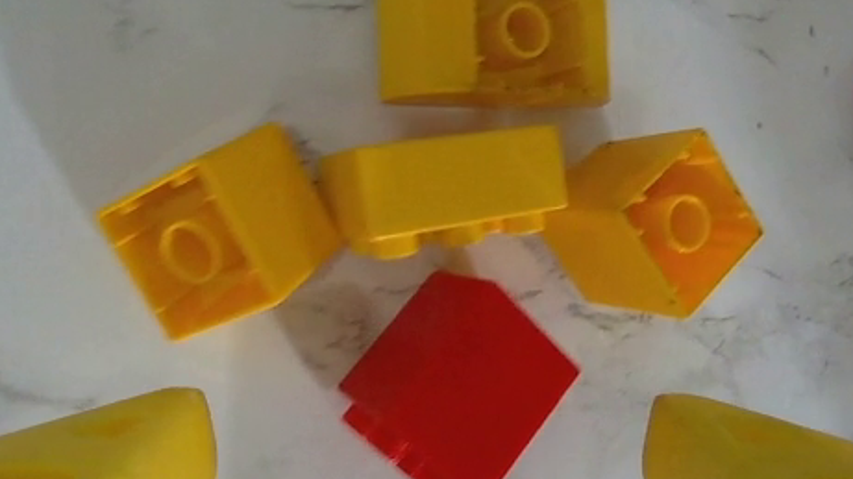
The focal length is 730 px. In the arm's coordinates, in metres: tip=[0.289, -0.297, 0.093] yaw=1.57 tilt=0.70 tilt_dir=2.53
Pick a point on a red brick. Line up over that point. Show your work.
Red brick: at (457, 383)
Going straight down, the gripper lands at: (281, 342)
Gap right in the picture ≈ 0.029 m
Gap up in the picture ≈ -0.006 m
Picture right, in the arm's axes = (cos(yaw), sin(yaw)) = (cos(1.57), sin(1.57)) = (0.001, 1.000)
Picture up, in the arm's axes = (-sin(yaw), cos(yaw)) = (-1.000, 0.001)
Move = gap right × picture right + gap up × picture up = 0.029 × (0.001, 1.000) + (-0.006) × (-1.000, 0.001) = (0.006, 0.029) m
Target = tip + move = (0.289, -0.297) + (0.006, 0.029) = (0.295, -0.268) m
Length of the move = √(0.006² + 0.029²) = 0.030 m
Lined up before moving (within 0.02 m)? 0.030 ≥ 0.02, so no
